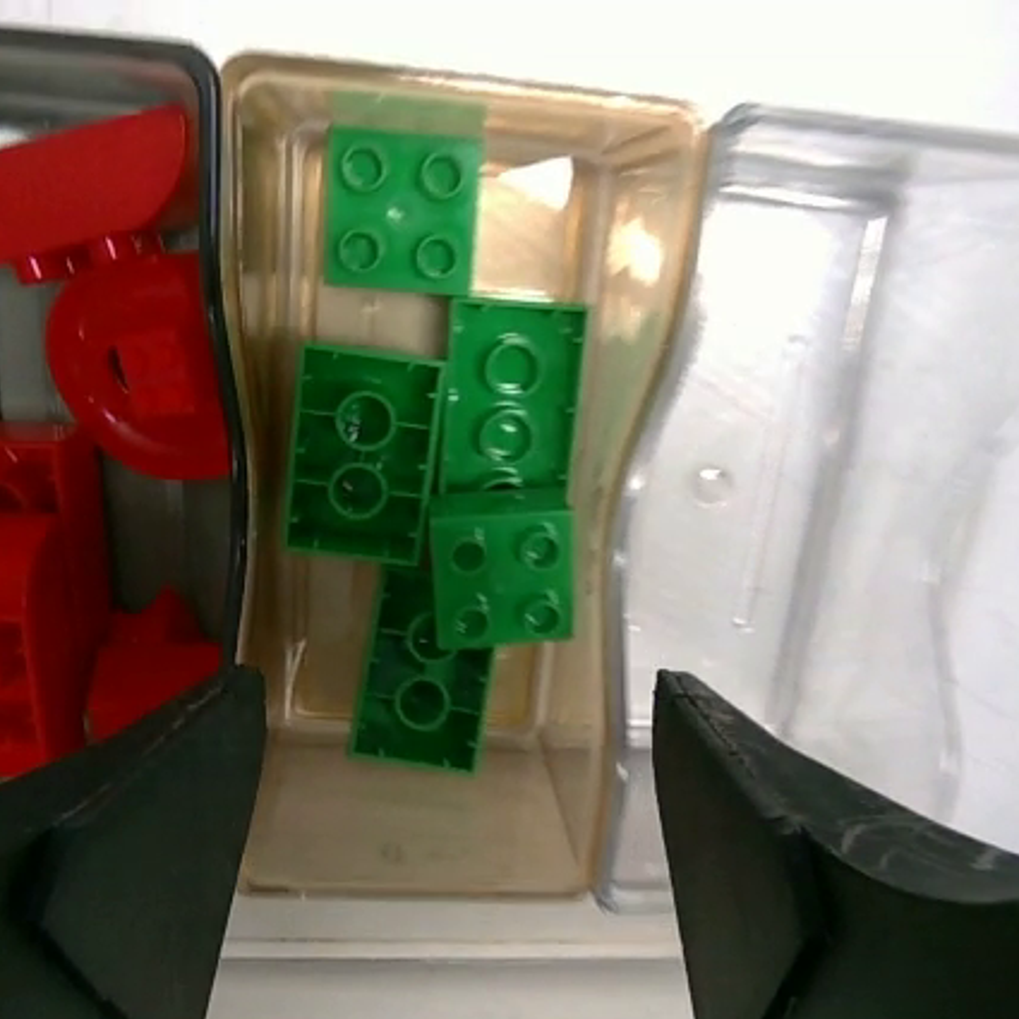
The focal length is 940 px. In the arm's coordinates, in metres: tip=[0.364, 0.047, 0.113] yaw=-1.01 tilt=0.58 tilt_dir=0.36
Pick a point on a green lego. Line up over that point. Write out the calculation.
Green lego: at (401, 190)
Where the gripper would land: (430, 574)
Gap right in the picture ≈ -0.004 m
Gap up in the picture ≈ 0.080 m
Picture right, in the arm's axes = (cos(yaw), sin(yaw)) = (cos(-1.01), sin(-1.01)) = (0.532, -0.847)
Picture up, in the arm's axes = (-sin(yaw), cos(yaw)) = (0.847, 0.532)
Move = gap right × picture right + gap up × picture up = -0.004 × (0.532, -0.847) + 0.080 × (0.847, 0.532) = (0.066, 0.046) m
New position = tip + move = (0.364, 0.047) + (0.066, 0.046) = (0.430, 0.093) m
Distance to move = √(0.066² + 0.046²) = 0.080 m
Lined up before moving (within 0.02 m)? 0.080 ≥ 0.02, so no
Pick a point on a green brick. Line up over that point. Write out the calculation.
Green brick: at (502, 545)
Where the gripper would land: (430, 574)
Gap right in the picture ≈ 0.015 m
Gap up in the picture ≈ 0.006 m
Picture right, in the arm's axes = (cos(yaw), sin(yaw)) = (cos(-1.01), sin(-1.01)) = (0.532, -0.847)
Picture up, in the arm's axes = (-sin(yaw), cos(yaw)) = (0.847, 0.532)
Move = gap right × picture right + gap up × picture up = 0.015 × (0.532, -0.847) + 0.006 × (0.847, 0.532) = (0.013, -0.010) m
New position = tip + move = (0.364, 0.047) + (0.013, -0.010) = (0.377, 0.037) m
Distance to move = √(0.013² + (-0.010)²) = 0.016 m
Lined up before moving (within 0.02 m)? 0.016 < 0.02, so yes
